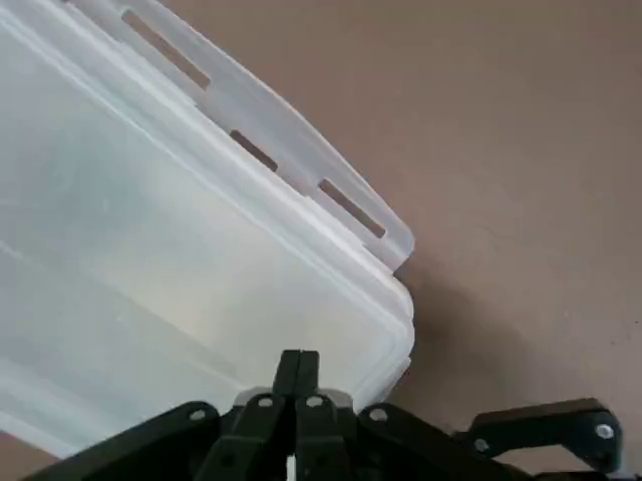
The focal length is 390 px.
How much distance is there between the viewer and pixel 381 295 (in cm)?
17.2

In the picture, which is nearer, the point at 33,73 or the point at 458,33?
the point at 33,73

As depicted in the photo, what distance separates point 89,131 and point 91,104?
1.5 centimetres

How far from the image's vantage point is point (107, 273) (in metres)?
0.213

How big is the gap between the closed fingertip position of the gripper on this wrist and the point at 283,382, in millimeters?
33

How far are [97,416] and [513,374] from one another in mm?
319

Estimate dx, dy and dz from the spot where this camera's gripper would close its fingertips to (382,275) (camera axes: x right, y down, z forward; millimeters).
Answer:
(35, -38, 20)

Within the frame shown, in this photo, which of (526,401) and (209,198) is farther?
(526,401)

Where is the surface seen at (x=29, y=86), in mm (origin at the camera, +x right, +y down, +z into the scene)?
(-99, -54, 130)

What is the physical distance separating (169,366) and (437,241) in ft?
0.681

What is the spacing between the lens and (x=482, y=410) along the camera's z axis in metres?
0.346

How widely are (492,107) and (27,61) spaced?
26.9cm

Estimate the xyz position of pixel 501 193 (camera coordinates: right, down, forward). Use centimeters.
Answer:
(13.6, -4.0, 29.6)

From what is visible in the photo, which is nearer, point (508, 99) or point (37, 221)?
point (37, 221)

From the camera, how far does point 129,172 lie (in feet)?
0.522

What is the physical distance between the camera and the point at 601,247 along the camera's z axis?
319 mm

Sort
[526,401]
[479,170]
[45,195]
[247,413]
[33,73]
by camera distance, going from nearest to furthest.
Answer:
[247,413] < [33,73] < [45,195] < [479,170] < [526,401]

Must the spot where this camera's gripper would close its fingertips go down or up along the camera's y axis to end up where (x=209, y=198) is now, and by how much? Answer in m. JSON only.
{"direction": "up", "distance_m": 0.069}

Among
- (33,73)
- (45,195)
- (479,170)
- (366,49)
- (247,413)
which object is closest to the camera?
(247,413)

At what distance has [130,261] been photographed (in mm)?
208

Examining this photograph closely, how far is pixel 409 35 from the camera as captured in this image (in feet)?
0.851

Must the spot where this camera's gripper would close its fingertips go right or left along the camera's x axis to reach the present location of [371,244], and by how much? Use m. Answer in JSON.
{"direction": "right", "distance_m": 0.030}

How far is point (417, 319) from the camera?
1.034 feet

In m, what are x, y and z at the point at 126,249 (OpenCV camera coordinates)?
(-0.103, 0.002, 0.204)

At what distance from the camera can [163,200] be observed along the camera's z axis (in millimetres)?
167

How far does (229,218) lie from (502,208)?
8.86 inches

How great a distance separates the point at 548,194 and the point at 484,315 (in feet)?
0.354
